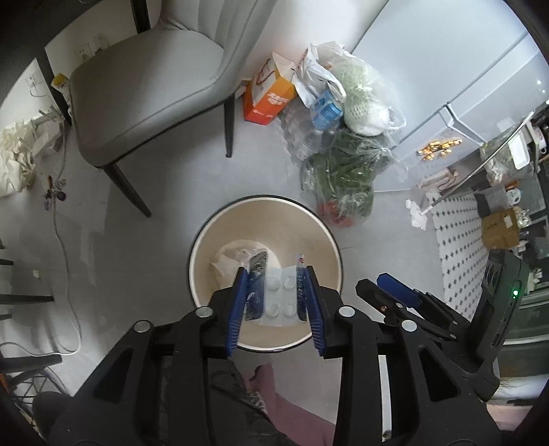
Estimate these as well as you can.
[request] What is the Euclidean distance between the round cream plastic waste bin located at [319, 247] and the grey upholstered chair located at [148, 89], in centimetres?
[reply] 45.3
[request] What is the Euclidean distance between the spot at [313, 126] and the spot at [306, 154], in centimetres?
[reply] 12.7
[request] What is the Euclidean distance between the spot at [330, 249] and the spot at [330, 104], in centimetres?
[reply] 47.4
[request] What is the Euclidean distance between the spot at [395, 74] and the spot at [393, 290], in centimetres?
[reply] 71.2
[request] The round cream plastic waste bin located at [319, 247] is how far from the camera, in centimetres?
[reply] 36.8
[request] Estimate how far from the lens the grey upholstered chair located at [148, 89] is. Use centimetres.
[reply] 30.1
